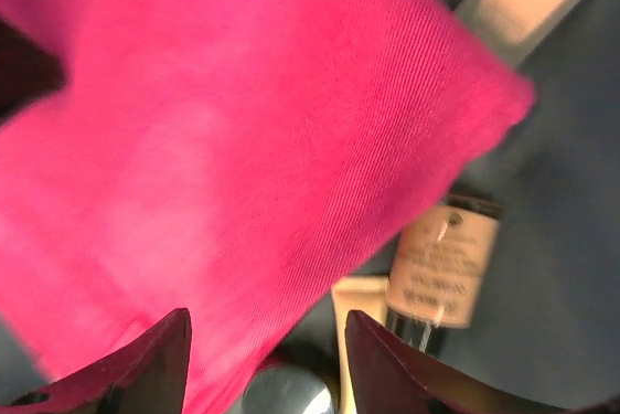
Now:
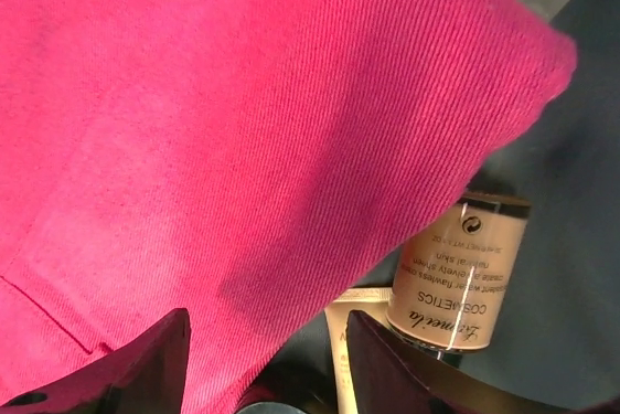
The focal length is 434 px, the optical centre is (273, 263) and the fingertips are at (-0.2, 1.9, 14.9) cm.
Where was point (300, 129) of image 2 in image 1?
[322, 140]
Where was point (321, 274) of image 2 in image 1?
[333, 256]
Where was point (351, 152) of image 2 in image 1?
[362, 159]
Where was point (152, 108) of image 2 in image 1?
[200, 120]
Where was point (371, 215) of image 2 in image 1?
[376, 208]
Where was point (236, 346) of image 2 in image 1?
[258, 318]
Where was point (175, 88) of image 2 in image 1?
[221, 105]
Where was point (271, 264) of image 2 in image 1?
[292, 247]
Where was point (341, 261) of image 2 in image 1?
[351, 243]
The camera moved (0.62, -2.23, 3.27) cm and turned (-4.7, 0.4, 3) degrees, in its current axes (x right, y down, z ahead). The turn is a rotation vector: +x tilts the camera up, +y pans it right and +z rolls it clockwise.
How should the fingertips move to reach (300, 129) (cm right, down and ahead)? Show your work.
Same point in image 1: (322, 140)
Lens distortion: small
With the camera's turn undone = (322, 140) rotated by (4.7, -0.4, -3) degrees = (313, 98)
Disparity in y = 98 - 129 = -31 px
Pixels from centre = 98 - 263 = -165 px
Depth = (focal length · move down - pixels from centre · move ahead) / disparity = (434 · (-2.23) - (-165) · 3.27) / (-31) = (-967.82 - (-539.55)) / (-31) = -428.27 / (-31) = 13.8 cm
Right of the camera = (x - centre x) · depth / focal length = (300 - 273) · 13.8 / 434 = 0.9 cm
Down from the camera = (y - centre y) · depth / focal length = (129 - 263) · 13.8 / 434 = -4.3 cm
Offset = (right, down, depth) - fingertips = (0.9, -4.3, 13.8) - (-0.2, 1.9, 14.9) = (1.1, -6.2, -1.1) cm
Would closing now pinch that exact spot? no
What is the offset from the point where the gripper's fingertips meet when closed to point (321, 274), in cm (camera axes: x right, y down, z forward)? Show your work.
Same point in image 1: (333, 256)
Lens distortion: small
With the camera's turn undone = (333, 256) rotated by (4.7, -0.4, -3) degrees = (329, 217)
Disparity in y = 217 - 274 = -57 px
Pixels from centre = 217 - 263 = -46 px
Depth = (focal length · move down - pixels from centre · move ahead) / disparity = (434 · (-2.23) - (-46) · 3.27) / (-57) = (-967.82 - (-150.42)) / (-57) = -817.4 / (-57) = 14.3 cm
Right of the camera = (x - centre x) · depth / focal length = (321 - 273) · 14.3 / 434 = 1.6 cm
Down from the camera = (y - centre y) · depth / focal length = (274 - 263) · 14.3 / 434 = 0.4 cm
Offset = (right, down, depth) - fingertips = (1.6, 0.4, 14.3) - (-0.2, 1.9, 14.9) = (1.8, -1.5, -0.6) cm
Would closing now pinch that exact spot? maybe
